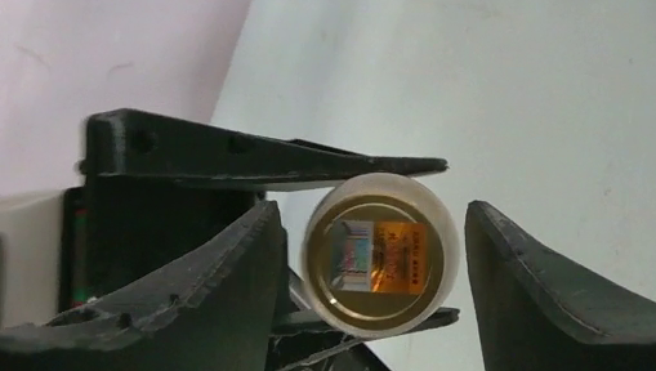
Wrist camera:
Query: How far back from the lens is pixel [507, 5]?
(A) 0.425 meters (B) 0.199 meters (C) 0.093 meters (D) 0.043 meters
Result: (A)
Query: How far back from the lens is pixel [639, 93]?
(A) 0.343 meters (B) 0.202 meters (C) 0.119 meters
Result: (A)
Query: How far back from the lens is pixel [337, 56]?
(A) 0.579 meters (B) 0.937 meters
Result: (A)
Query: How far back from the lens is pixel [616, 214]?
(A) 0.590 meters (B) 0.350 meters
Result: (B)
Query: How far back from the lens is pixel [569, 162]?
(A) 0.377 meters (B) 0.697 meters
Result: (A)
